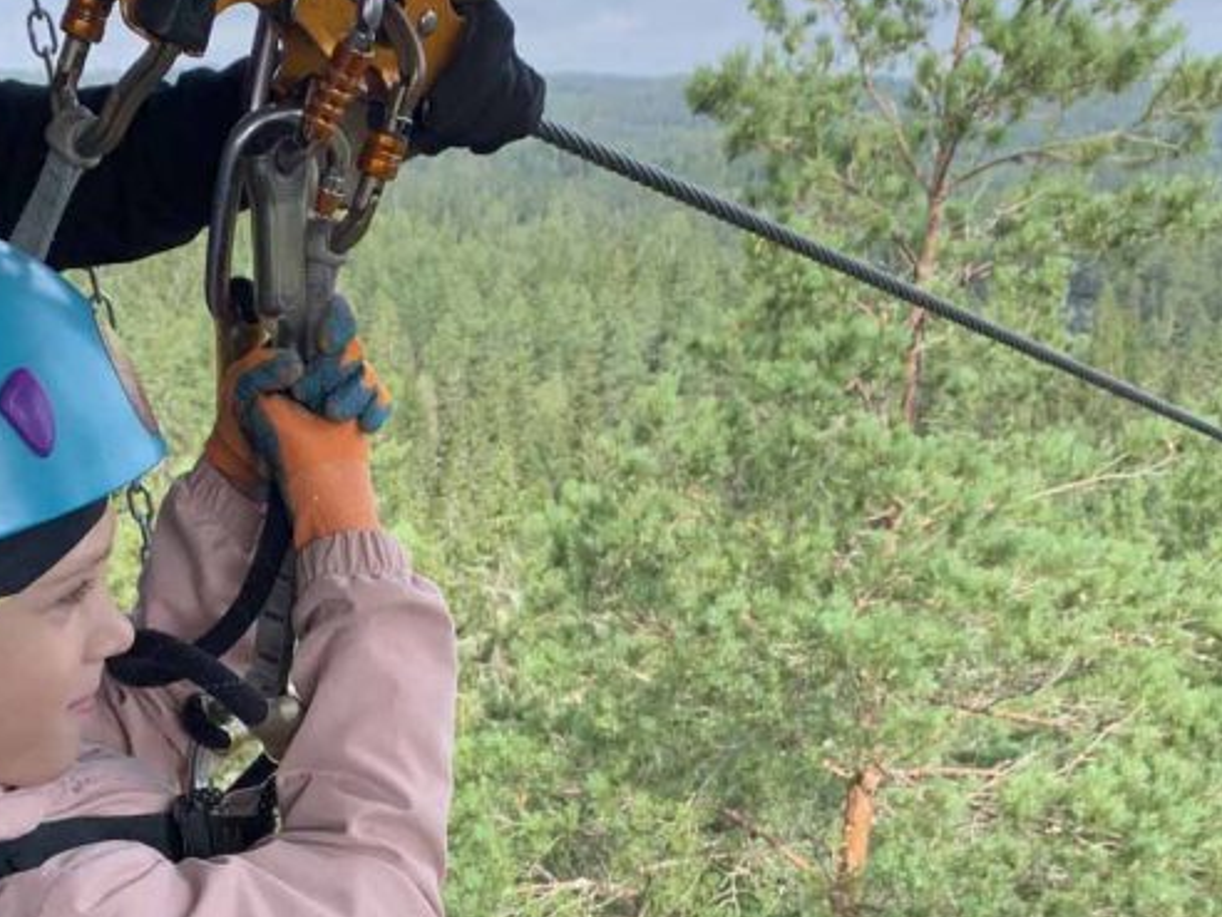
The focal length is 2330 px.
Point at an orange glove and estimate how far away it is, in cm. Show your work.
Pixel: (316, 428)
Edge pixels: (324, 535), (334, 301)
Size in the image = √((334 - 324)² + (535 - 301)²) = 234 px
True size ≈ 11.7 cm
Distance = focal length × true size / size in the image = 2330 × 11.7 / 234 = 116.5 cm
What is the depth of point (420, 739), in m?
1.122
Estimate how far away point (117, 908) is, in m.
1.057
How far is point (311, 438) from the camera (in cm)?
117.3
